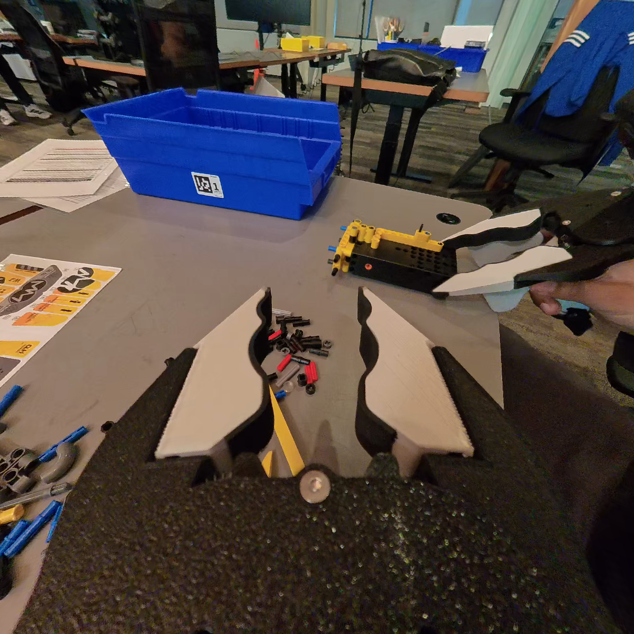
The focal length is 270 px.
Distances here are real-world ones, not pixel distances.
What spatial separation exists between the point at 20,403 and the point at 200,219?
0.872 feet

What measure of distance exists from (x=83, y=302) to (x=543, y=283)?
1.402 ft

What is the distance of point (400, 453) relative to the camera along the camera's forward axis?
65 millimetres

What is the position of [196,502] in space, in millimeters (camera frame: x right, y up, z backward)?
(-22, -34, -49)

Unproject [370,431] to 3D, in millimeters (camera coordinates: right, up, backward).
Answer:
(15, -31, -72)

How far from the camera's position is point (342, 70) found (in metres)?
1.408

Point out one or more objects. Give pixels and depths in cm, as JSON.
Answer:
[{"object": "yellow beam", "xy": [284, 436], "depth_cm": 17.2}, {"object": "blue bin", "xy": [219, 147], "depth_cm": 31.6}, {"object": "sticker sheet", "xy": [44, 291], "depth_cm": 25.7}, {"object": "grey table", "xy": [171, 240], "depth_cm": 32.6}]

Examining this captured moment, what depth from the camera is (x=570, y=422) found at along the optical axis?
288mm

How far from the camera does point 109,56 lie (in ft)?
5.538

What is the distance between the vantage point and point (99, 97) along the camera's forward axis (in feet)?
9.652

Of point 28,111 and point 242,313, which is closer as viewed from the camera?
point 242,313

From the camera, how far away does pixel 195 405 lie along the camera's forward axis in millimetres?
72

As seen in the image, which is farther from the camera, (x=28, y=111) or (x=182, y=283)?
(x=28, y=111)

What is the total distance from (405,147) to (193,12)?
1.601 metres

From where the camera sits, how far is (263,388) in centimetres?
7.7

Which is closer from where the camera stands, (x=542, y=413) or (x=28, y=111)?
(x=542, y=413)

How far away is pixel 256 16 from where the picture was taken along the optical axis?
437.4 centimetres

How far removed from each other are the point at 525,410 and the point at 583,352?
127.7cm
